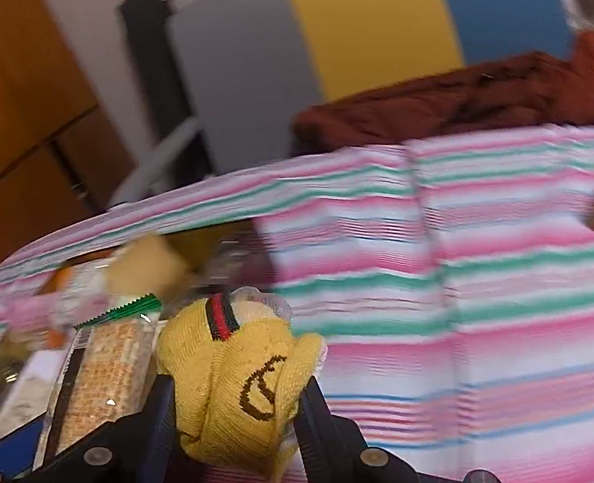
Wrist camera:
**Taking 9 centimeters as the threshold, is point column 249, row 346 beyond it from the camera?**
Yes

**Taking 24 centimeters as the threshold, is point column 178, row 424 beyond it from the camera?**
No

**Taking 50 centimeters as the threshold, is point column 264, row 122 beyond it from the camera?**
Yes

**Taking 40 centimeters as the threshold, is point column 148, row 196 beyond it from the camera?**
Yes

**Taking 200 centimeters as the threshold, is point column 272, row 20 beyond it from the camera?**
No

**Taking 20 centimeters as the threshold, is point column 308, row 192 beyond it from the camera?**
Yes

